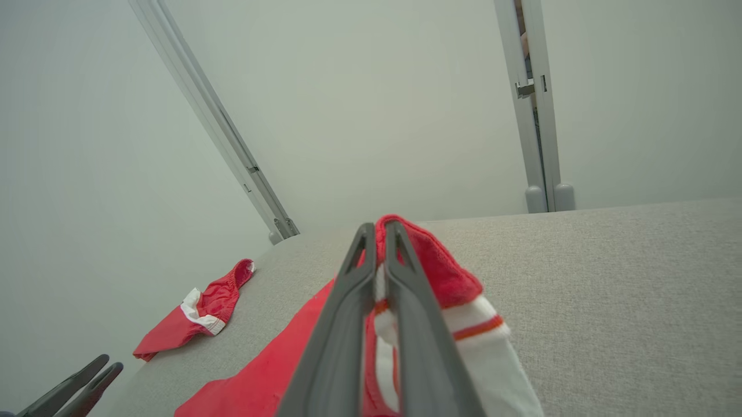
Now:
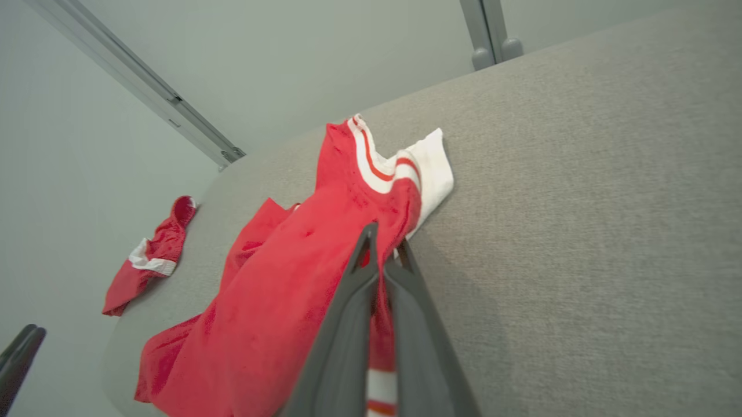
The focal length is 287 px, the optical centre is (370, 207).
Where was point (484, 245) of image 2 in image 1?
[562, 394]
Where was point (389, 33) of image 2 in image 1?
[454, 159]
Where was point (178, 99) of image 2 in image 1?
[256, 169]
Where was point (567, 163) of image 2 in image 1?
[641, 328]
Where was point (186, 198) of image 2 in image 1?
[248, 261]
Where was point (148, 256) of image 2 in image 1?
[199, 309]
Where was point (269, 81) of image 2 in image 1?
[338, 173]
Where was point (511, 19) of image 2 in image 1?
[566, 169]
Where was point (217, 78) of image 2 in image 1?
[295, 160]
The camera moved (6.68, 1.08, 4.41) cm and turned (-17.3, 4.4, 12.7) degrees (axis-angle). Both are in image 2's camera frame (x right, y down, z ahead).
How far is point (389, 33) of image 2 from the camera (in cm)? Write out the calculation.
In image 1: (454, 159)
Lens distortion: small
Corrected for the turn = (454, 159) rotated by (17.3, -4.4, -12.7) degrees = (415, 47)
Disparity in x = 415 - 389 = 26 px
Pixels from centre = 415 - 370 = 45 px
Depth = (focal length * move right - pixels from centre * move ahead) / disparity = (287 * 6.68 - 45 * 4.41) / 26 = (1917.16 - 198.45) / 26 = 1718.71 / 26 = 66.1 cm
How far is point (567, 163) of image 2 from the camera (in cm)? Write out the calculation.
In image 1: (641, 328)
Lens distortion: too large to triangulate
Depth ≈ 21.6 cm
